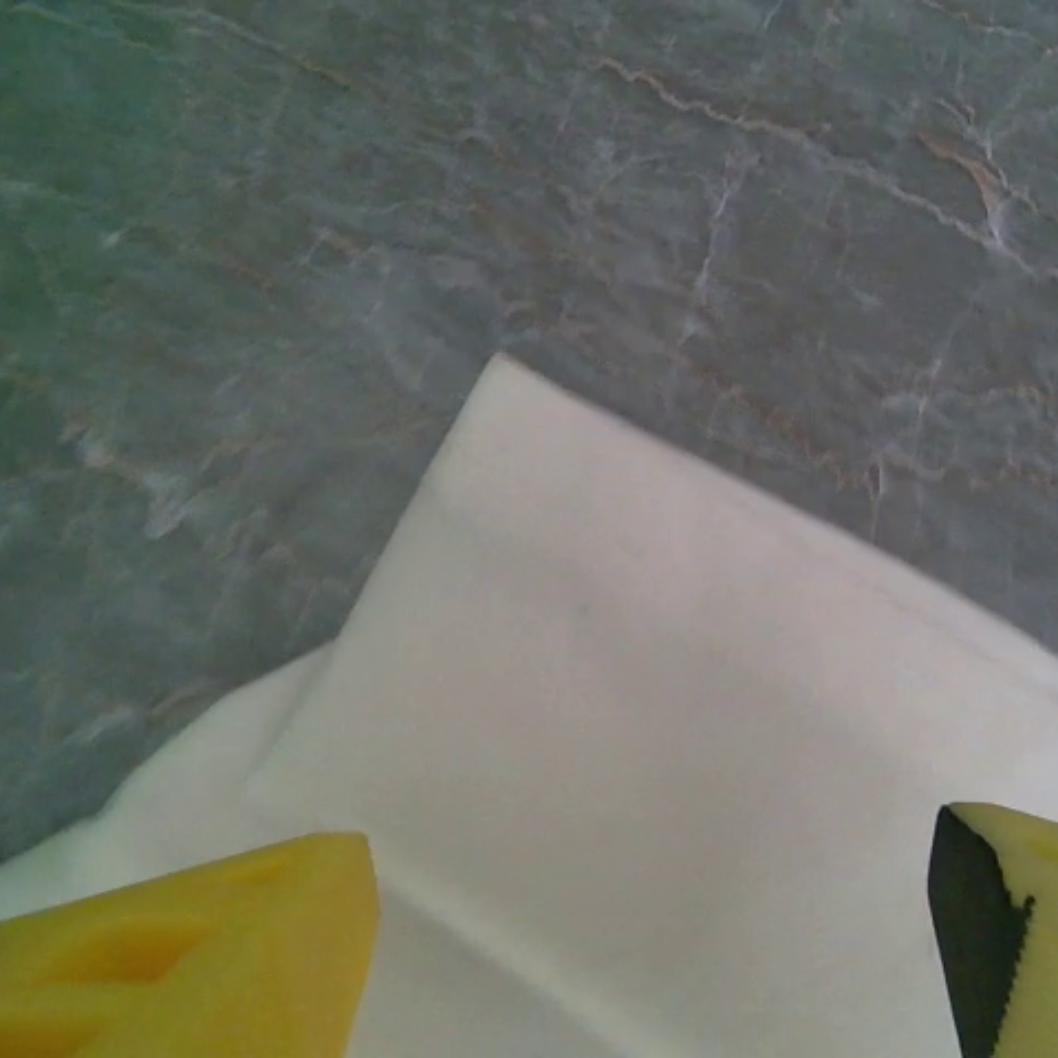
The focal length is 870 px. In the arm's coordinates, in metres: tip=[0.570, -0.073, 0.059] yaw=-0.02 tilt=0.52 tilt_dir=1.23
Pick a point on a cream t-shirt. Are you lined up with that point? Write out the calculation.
Cream t-shirt: pixel (609, 706)
Where the gripper would land: (608, 768)
Gap right in the image ≈ 0.000 m
Gap up in the image ≈ 0.009 m
Image right, in the arm's axes = (cos(yaw), sin(yaw)) = (cos(-0.02), sin(-0.02)) = (1.000, -0.020)
Image up, in the arm's axes = (-sin(yaw), cos(yaw)) = (0.020, 1.000)
Move = gap right × image right + gap up × image up = 0.000 × (1.000, -0.020) + 0.009 × (0.020, 1.000) = (0.000, 0.009) m
New position = tip + move = (0.570, -0.073) + (0.000, 0.009) = (0.570, -0.064) m
Distance to move = √(0.000² + 0.009²) = 0.009 m
Lined up (within 0.02 m)? 0.009 < 0.02, so yes
